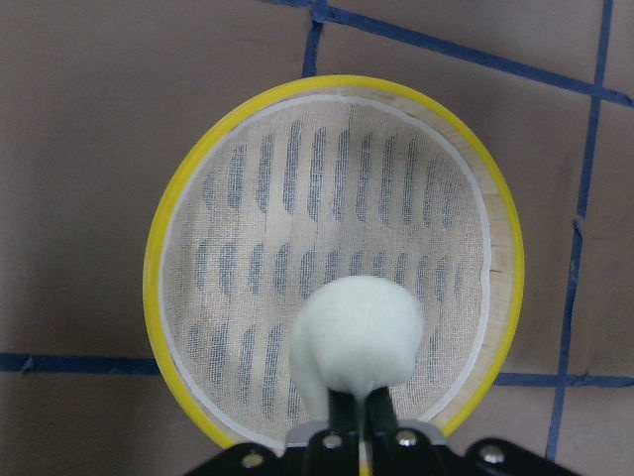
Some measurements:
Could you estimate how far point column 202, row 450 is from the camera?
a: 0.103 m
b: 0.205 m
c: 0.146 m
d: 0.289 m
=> d
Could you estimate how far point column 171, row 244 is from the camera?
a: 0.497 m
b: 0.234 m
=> b
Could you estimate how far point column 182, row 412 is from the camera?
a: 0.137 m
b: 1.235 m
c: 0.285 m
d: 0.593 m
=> c
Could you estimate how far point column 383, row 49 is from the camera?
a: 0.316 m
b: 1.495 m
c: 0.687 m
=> a
